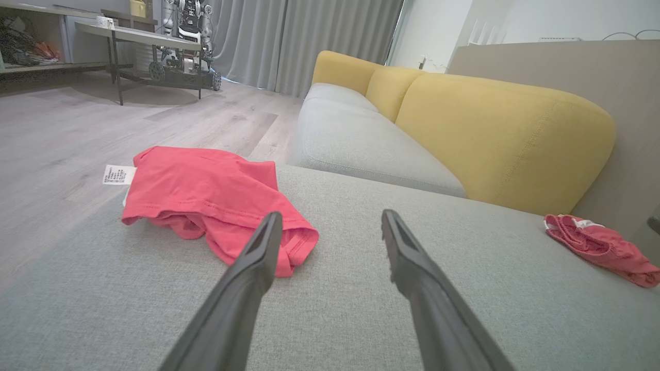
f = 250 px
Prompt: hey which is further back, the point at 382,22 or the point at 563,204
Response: The point at 382,22.

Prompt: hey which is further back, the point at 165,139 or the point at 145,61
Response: The point at 145,61.

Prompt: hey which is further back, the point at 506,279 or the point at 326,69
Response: The point at 326,69.

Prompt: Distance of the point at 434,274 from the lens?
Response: 0.07 m.

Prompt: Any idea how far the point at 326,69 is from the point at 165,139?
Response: 1.77 m.

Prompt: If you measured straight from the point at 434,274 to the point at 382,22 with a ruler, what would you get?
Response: 3.58 m.

